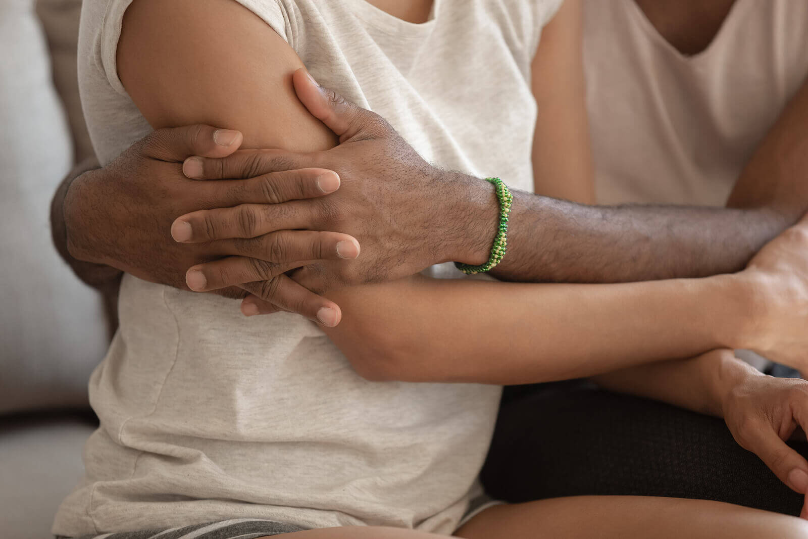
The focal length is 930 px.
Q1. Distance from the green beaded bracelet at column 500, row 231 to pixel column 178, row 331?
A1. 20.5 centimeters

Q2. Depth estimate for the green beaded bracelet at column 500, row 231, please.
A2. 55.8 centimeters

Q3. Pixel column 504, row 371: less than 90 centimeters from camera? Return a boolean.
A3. True

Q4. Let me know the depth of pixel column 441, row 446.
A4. 61.4 centimeters

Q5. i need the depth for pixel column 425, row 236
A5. 53.5 centimeters

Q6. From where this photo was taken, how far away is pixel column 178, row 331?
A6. 56.6 centimeters

